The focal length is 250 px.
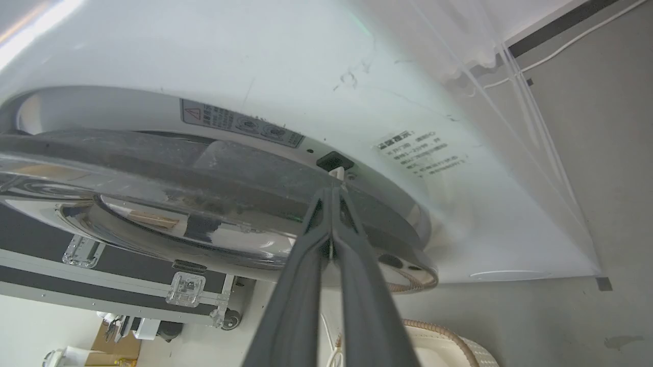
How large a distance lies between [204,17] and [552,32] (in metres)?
0.786

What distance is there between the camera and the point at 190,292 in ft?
3.167

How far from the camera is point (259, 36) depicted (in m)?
0.086

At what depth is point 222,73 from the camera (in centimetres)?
10.3

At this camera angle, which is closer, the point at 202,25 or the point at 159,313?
the point at 202,25

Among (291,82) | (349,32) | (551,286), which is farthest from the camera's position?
(551,286)

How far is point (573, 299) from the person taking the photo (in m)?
0.385

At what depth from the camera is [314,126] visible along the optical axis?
120 mm

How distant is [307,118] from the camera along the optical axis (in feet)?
0.383

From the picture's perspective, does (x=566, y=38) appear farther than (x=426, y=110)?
Yes

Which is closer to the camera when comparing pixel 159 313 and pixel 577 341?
pixel 577 341

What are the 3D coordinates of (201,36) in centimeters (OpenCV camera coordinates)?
(-4.5, -5.2, 8.9)

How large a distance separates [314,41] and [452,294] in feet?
1.969

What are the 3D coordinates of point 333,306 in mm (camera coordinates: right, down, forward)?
(26, 397, 788)

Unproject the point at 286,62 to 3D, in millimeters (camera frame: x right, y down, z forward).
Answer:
(-15, -44, 94)

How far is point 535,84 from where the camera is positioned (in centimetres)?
56.2

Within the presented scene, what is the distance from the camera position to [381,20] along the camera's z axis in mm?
77

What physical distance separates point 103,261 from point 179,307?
1.012 ft

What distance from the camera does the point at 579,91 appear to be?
1.610ft

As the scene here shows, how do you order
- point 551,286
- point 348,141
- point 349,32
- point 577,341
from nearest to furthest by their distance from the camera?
point 349,32 < point 348,141 < point 577,341 < point 551,286

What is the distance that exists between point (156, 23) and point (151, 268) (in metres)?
1.053

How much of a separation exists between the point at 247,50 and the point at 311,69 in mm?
24

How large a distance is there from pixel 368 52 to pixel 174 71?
0.080 m
